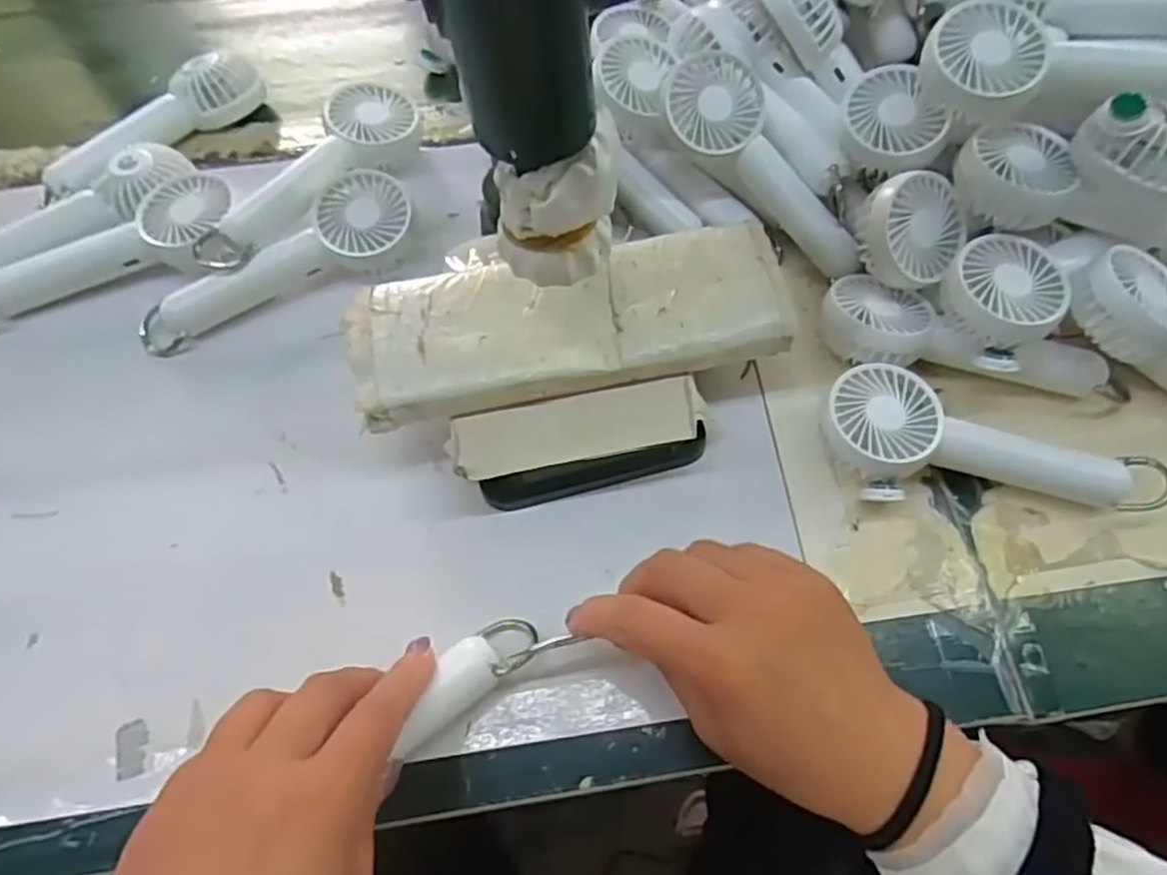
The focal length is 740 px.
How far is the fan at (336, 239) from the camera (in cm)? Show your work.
Opposite edges: (153, 355), (405, 189)
Actual span: about 17.5 cm
Span in the image = sqrt((405 - 153)^2 + (355 - 189)^2) = 302 px
Depth = focal length * actual span / span in the image = 740 * 17.5 / 302 = 42.9 cm
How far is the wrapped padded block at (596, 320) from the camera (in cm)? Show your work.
Opposite edges: (347, 354), (780, 272)
Actual span: about 22.1 cm
Span in the image = sqrt((780 - 347)^2 + (354 - 272)^2) = 441 px
Depth = focal length * actual span / span in the image = 740 * 22.1 / 441 = 37.1 cm
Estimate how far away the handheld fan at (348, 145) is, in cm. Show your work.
Opposite edges: (193, 251), (417, 109)
Actual span: about 16.1 cm
Span in the image = sqrt((417 - 193)^2 + (251 - 109)^2) = 265 px
Depth = focal length * actual span / span in the image = 740 * 16.1 / 265 = 45.0 cm
